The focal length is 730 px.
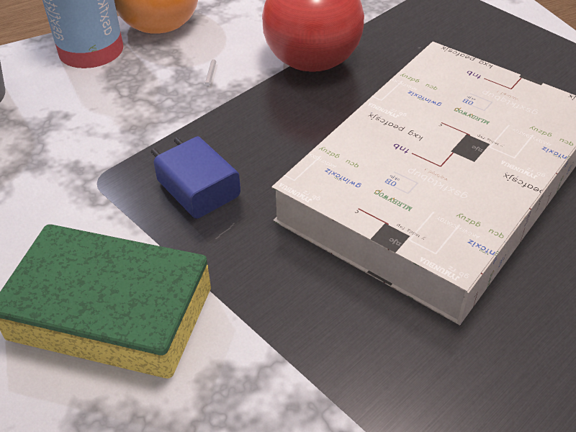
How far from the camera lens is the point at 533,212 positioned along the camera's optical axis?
17.90 inches

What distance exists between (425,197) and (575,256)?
0.102 meters

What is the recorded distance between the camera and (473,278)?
404mm

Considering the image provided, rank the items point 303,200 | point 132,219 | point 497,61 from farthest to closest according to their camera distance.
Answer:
point 497,61, point 132,219, point 303,200

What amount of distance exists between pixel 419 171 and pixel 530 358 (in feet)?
0.438

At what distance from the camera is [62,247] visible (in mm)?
426

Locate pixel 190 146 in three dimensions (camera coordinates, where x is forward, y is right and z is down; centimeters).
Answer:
(49.5, -6.6, -4.7)

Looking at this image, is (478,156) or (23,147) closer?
(478,156)

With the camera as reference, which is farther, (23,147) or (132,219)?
(23,147)

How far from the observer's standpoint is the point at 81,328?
15.22 inches

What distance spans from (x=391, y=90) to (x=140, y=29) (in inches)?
9.06

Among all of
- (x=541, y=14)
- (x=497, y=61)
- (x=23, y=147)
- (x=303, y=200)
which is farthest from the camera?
(x=541, y=14)

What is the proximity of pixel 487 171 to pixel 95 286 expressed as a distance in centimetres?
25.0

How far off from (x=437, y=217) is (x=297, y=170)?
0.094 meters

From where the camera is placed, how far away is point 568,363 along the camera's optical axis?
1.318 ft

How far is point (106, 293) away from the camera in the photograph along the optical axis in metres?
0.403

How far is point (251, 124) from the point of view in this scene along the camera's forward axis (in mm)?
548

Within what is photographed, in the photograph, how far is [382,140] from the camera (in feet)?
1.590

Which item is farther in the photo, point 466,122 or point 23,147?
point 23,147

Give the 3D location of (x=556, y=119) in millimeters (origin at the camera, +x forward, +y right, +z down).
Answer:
(497, 184, -66)

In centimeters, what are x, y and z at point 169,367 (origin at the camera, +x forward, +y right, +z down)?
(39.1, -6.4, 8.1)

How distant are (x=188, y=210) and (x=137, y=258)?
0.069 m

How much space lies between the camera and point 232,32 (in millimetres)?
635
